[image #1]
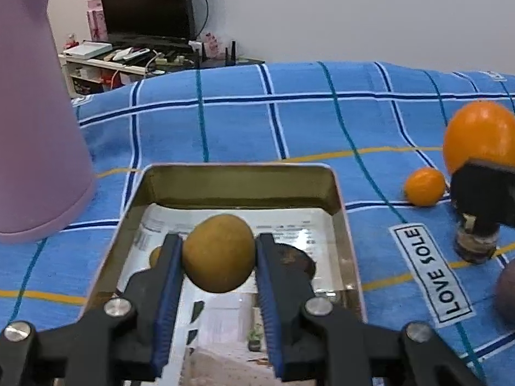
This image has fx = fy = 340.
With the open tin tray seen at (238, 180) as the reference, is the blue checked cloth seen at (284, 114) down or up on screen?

Up.

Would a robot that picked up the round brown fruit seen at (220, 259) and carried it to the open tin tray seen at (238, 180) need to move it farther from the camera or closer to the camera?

Farther.

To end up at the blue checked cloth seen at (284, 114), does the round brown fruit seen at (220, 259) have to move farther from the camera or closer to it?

Farther.

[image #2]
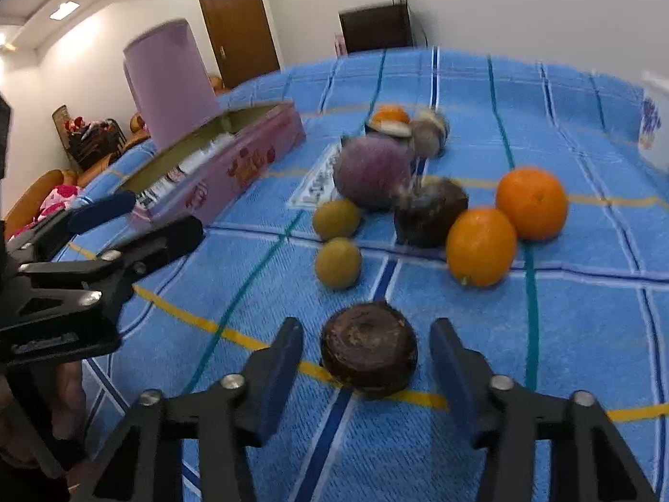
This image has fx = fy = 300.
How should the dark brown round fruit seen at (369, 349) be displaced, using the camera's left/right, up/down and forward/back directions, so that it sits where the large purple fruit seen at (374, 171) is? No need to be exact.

4 mm to the right, 82 mm up, 66 mm forward.

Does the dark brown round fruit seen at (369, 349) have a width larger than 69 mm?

No.

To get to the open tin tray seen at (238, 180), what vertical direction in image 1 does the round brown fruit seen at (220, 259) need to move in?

Up.

